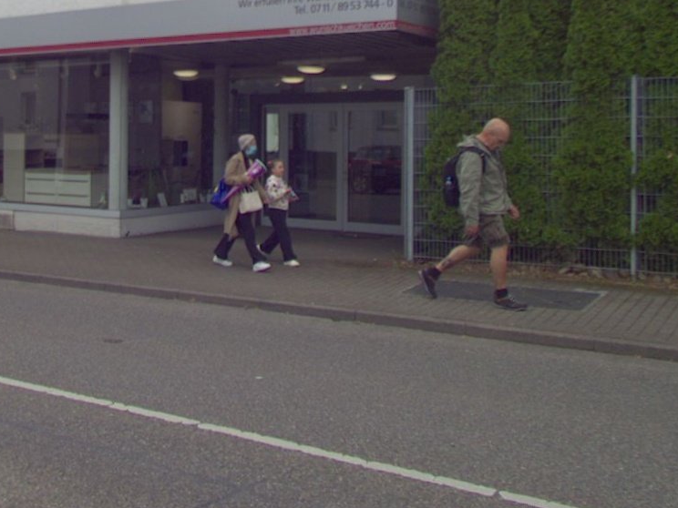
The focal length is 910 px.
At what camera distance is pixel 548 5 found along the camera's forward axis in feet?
36.0

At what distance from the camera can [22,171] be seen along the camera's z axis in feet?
58.4

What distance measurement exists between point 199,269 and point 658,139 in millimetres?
5068

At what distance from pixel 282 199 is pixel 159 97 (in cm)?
866

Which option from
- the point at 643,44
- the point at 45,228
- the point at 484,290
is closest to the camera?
the point at 484,290

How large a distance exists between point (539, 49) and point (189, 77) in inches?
528

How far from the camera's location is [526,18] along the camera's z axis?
10935mm

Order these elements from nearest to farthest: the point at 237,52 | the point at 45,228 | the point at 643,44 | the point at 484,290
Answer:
the point at 484,290 → the point at 643,44 → the point at 45,228 → the point at 237,52

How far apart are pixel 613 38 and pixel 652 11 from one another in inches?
18.9

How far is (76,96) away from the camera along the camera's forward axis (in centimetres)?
1987

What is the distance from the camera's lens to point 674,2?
10.4m

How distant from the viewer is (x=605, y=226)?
35.3 feet

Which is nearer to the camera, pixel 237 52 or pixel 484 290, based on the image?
pixel 484 290

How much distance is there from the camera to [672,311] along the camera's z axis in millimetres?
8887

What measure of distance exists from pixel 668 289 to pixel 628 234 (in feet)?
2.44

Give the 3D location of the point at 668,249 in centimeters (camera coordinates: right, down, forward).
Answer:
(333, -9, 1071)

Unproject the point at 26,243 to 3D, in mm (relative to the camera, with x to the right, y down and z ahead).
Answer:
(-4427, -88, 12559)

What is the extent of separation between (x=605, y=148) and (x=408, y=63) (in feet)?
28.0

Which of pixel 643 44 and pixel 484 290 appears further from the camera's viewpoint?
pixel 643 44

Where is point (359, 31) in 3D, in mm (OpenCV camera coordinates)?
(275, -2898, 12391)

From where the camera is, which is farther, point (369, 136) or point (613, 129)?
point (369, 136)

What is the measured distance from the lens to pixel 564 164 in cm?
1086

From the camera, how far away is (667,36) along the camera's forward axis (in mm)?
10405
